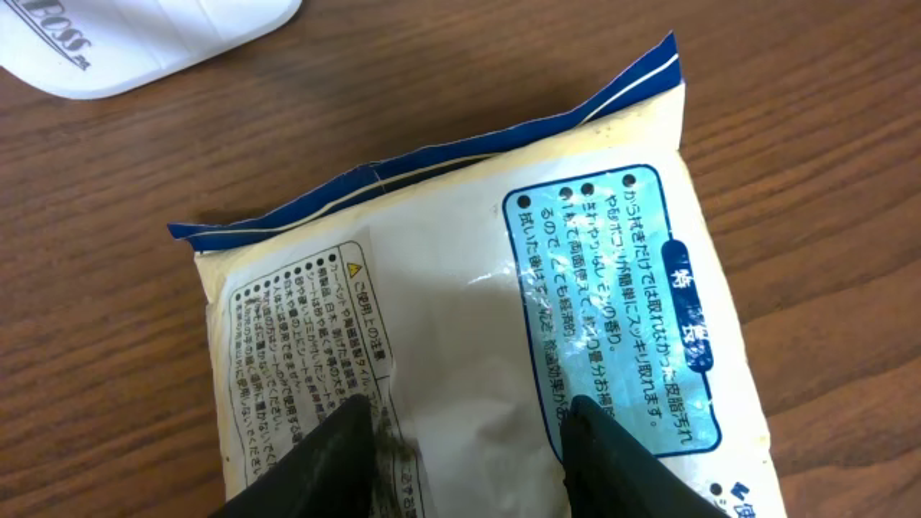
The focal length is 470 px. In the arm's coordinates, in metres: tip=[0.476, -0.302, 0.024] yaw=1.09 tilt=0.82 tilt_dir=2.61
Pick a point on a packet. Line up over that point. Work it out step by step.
Packet: pixel (484, 281)
Going straight down, the gripper lands at: (459, 425)
Gap right in the image: about 0.004 m
Gap up in the image: about 0.026 m
Image right, in the arm's axes = (cos(yaw), sin(yaw)) = (cos(1.09), sin(1.09)) = (0.462, 0.887)
Image up, in the arm's axes = (-sin(yaw), cos(yaw)) = (-0.887, 0.462)
Move = gap right * image right + gap up * image up = 0.004 * (0.462, 0.887) + 0.026 * (-0.887, 0.462) = (-0.021, 0.016) m
Target = tip + move = (0.476, -0.302) + (-0.021, 0.016) = (0.455, -0.286) m
Distance to move = sqrt((-0.021)^2 + 0.016^2) = 0.026 m
Lined up already (within 0.02 m)? 0.026 >= 0.02, so no
